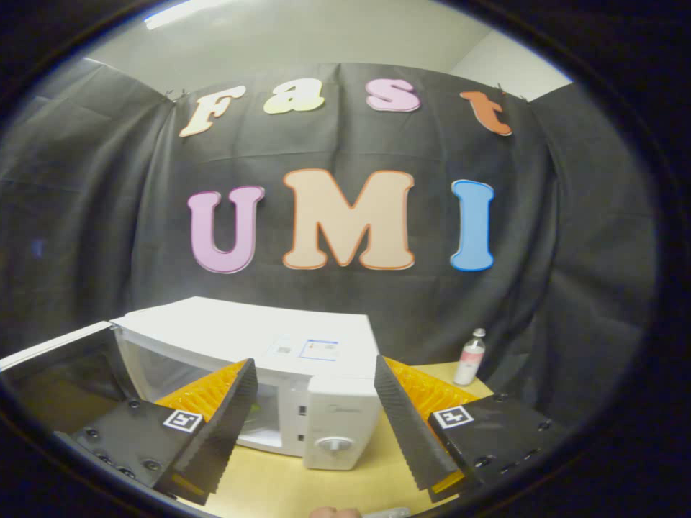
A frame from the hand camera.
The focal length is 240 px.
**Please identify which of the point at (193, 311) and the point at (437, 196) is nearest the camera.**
The point at (193, 311)

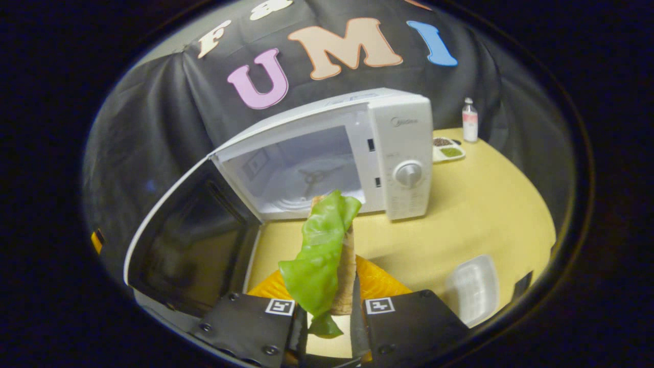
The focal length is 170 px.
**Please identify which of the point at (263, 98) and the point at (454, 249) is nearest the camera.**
The point at (454, 249)

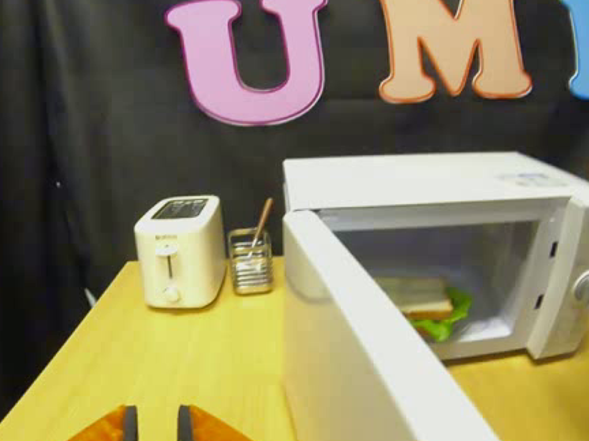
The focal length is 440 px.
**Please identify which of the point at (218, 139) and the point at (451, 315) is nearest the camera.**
The point at (451, 315)

